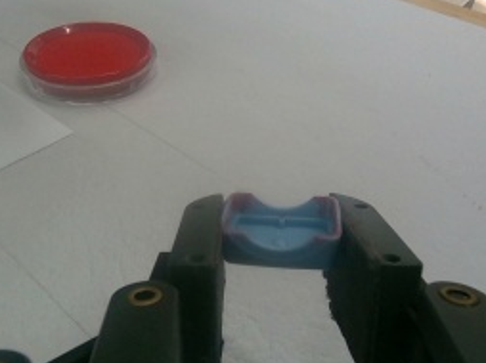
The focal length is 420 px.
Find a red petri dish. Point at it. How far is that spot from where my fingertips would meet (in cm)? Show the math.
Where the fingertips would meet: at (271, 230), depth: about 11.2 cm
Red petri dish: at (88, 60), depth: about 24.8 cm
Ahead = object depth - fingertip depth = 24.8 - 11.2 = 13.6 cm
Right of the fingertips: about -9.8 cm
Down from the fingertips: about -9.4 cm
Straight-line distance = sqrt(ahead^2 + right^2 + down^2) = sqrt(13.6^2 + (-9.8)^2 + (-9.4)^2) = 19.2 cm
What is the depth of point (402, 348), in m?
0.07
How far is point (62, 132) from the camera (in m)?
0.22
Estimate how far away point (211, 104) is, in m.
0.25
